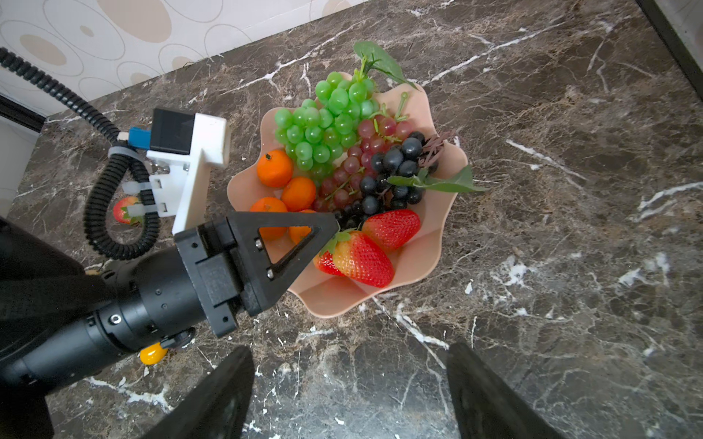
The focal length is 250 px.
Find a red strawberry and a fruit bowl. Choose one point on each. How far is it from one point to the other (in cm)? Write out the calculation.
Red strawberry: at (391, 227), depth ≈ 23.3 cm
Fruit bowl: at (330, 295), depth ≈ 23.0 cm
Gap in the image plane ≈ 8.2 cm
Depth gap = 23.3 − 23.0 = 0.3 cm
Distance = √(gap in the image plane² + depth gap²) = √(8.2² + 0.3²) = 8.2 cm
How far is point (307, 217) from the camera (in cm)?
19.0
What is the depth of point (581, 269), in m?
0.232
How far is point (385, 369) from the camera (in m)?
0.250
